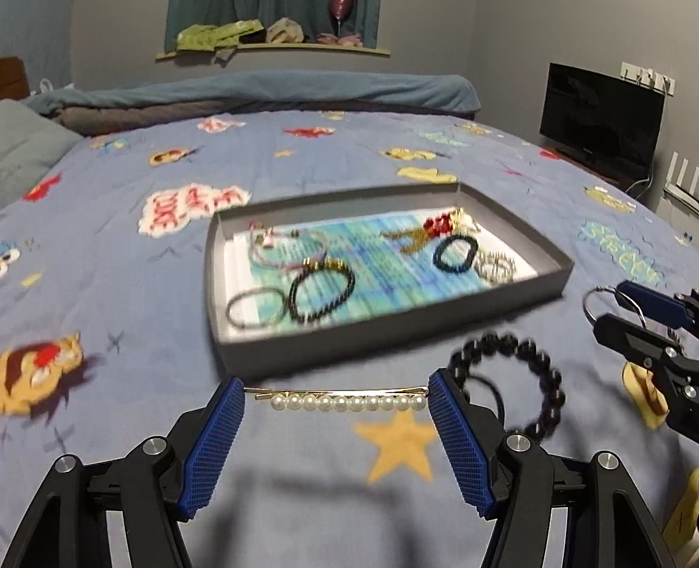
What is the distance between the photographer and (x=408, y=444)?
0.531 feet

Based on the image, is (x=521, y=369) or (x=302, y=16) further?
(x=302, y=16)

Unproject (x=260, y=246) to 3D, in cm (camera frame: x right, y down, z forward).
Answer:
(-8.6, -3.6, 31.5)

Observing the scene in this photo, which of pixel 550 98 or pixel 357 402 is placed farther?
pixel 550 98

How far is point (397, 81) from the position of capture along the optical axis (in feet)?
3.753

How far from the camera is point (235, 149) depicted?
633 millimetres

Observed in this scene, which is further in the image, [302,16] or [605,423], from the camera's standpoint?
[302,16]

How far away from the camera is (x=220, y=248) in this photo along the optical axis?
297 mm

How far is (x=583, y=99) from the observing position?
1.181 metres

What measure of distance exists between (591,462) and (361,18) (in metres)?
2.758

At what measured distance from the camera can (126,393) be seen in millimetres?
163

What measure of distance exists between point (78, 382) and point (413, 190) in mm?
377

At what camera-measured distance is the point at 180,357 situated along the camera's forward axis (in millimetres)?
198

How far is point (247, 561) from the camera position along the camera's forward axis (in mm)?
105

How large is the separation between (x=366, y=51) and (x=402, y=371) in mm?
2497

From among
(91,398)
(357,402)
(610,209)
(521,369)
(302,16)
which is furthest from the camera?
(302,16)

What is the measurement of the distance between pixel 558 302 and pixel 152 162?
2.337ft

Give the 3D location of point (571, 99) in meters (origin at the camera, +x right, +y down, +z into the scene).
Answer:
(1.154, -0.962, 1.250)

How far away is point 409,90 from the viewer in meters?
1.138

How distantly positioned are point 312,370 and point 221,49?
7.549ft

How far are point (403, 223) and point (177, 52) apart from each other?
222.1 cm

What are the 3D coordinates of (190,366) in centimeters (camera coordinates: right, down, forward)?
(-10.2, 5.3, 19.2)

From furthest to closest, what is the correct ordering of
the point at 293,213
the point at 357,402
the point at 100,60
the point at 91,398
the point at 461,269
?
the point at 100,60 > the point at 293,213 > the point at 461,269 > the point at 91,398 > the point at 357,402
